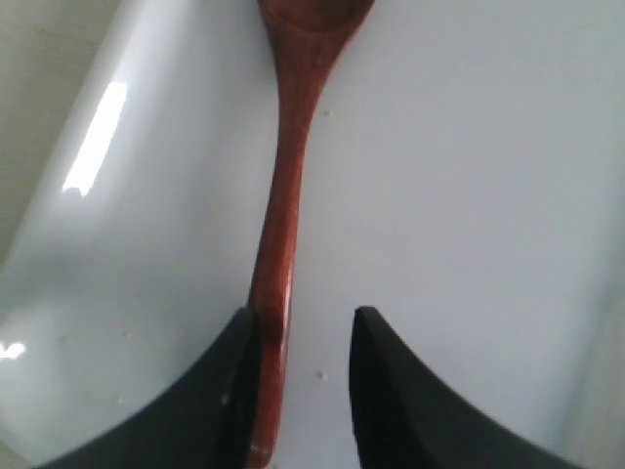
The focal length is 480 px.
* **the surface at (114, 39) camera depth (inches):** 5.9
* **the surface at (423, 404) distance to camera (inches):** 3.0
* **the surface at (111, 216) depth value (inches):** 5.9
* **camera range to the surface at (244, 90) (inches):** 6.1
